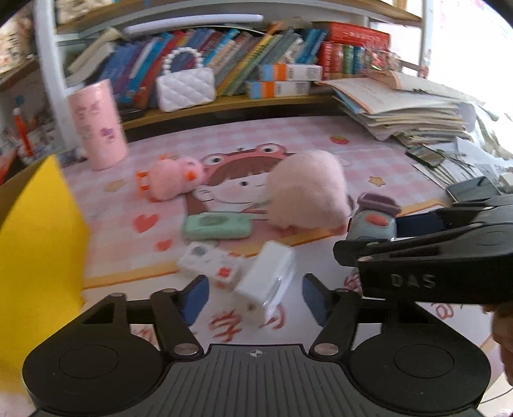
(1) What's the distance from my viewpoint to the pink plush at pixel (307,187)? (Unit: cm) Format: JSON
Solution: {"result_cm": 19.5}
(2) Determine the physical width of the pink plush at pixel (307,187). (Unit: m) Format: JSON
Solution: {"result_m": 0.073}
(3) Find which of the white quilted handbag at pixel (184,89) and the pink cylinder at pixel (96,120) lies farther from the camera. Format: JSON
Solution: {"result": "white quilted handbag"}
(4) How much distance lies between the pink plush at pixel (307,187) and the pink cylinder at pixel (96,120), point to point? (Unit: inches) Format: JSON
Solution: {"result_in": 14.6}
